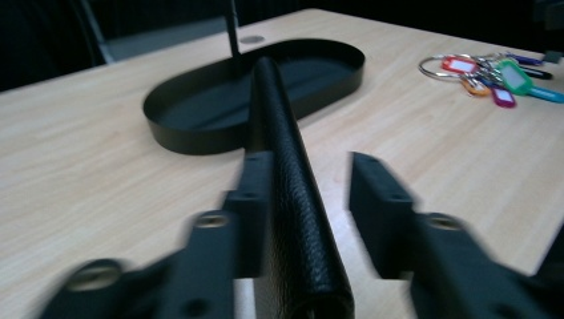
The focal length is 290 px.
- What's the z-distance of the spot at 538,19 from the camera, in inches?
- Roughly 14 in.
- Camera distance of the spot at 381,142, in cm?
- Roughly 29 cm.
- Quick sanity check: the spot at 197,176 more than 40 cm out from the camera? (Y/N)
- N.
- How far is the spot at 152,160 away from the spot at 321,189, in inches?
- Roughly 7 in.
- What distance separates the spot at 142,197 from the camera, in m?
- Roughly 0.25 m.
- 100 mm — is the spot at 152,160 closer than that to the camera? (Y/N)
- N.
